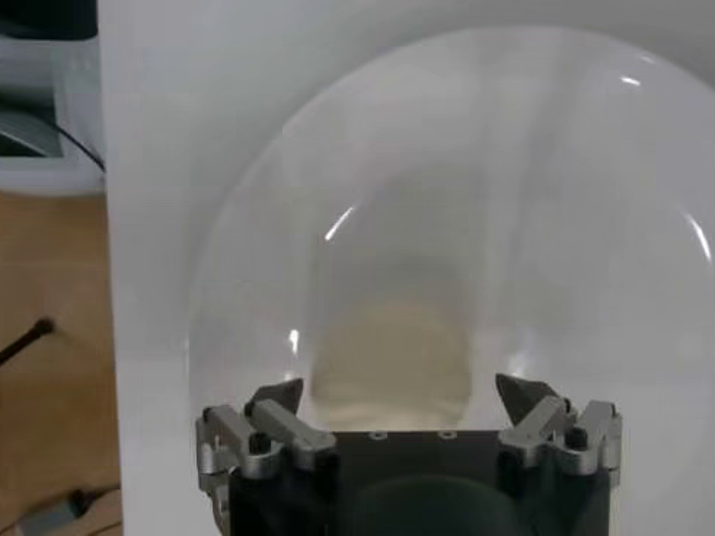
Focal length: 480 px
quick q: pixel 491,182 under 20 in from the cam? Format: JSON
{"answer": true}
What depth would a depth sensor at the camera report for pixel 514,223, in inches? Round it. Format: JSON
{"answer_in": 9}
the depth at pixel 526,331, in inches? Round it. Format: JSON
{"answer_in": 10}
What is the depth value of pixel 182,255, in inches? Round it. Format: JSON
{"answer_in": 10}
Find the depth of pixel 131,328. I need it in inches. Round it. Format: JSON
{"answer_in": 10}
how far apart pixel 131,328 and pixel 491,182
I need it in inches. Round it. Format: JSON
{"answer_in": 8}
